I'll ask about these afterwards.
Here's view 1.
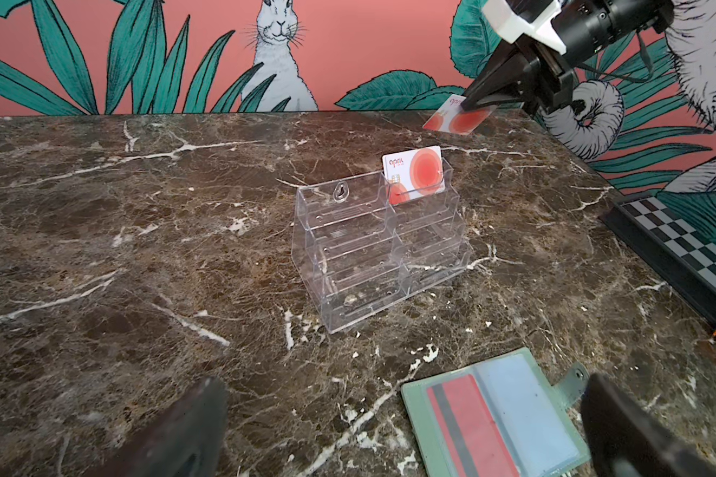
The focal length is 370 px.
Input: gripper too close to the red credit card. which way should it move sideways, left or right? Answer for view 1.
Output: Left.
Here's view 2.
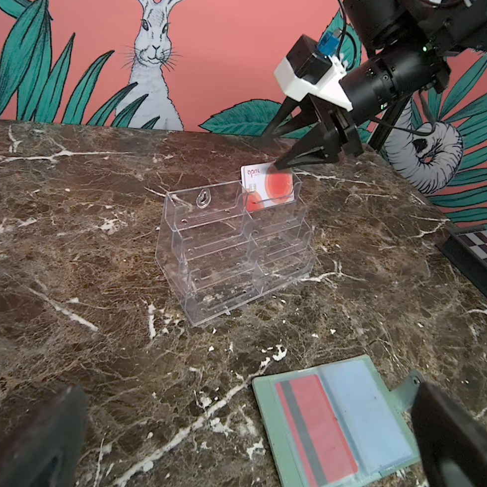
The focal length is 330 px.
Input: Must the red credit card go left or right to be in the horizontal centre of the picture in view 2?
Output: Left.
